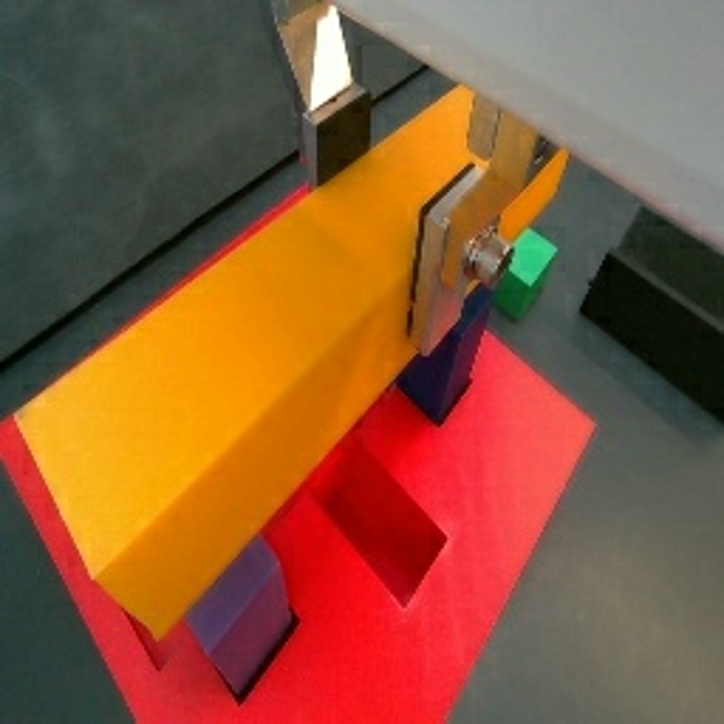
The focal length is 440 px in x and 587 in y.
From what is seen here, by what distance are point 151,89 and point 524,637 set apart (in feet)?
1.29

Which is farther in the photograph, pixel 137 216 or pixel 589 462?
pixel 137 216

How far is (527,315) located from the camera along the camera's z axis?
1.166ft

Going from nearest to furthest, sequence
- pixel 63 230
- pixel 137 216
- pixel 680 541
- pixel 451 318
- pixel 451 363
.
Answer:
1. pixel 451 318
2. pixel 451 363
3. pixel 680 541
4. pixel 63 230
5. pixel 137 216

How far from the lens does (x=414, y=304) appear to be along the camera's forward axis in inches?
4.95

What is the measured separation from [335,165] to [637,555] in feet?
0.85

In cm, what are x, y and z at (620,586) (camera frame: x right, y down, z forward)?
(15.8, 9.8, 25.9)

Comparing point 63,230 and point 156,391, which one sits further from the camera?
point 63,230

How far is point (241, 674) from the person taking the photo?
173mm

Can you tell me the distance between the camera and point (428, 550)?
0.23 metres

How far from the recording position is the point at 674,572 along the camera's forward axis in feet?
0.87

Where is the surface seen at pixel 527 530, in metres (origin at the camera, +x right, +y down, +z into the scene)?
(0.085, 0.061, 0.216)

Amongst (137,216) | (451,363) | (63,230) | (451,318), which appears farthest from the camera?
(137,216)

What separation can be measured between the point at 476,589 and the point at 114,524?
0.17 m

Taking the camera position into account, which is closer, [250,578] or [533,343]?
[250,578]

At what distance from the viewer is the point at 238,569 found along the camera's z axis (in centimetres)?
14.9

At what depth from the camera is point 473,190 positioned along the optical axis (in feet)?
0.35

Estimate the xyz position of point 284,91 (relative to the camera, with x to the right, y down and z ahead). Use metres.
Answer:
(-0.066, -0.195, 0.420)

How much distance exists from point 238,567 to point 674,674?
243 mm

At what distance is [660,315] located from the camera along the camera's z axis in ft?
1.03

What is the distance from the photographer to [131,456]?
0.293ft

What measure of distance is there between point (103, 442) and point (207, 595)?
0.07 m

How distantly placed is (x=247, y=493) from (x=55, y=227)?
0.30 metres
